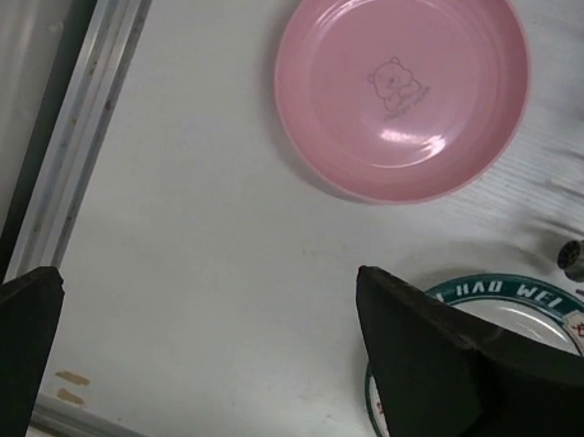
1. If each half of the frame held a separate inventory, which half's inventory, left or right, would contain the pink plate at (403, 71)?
right
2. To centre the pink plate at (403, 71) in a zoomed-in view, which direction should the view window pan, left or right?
right
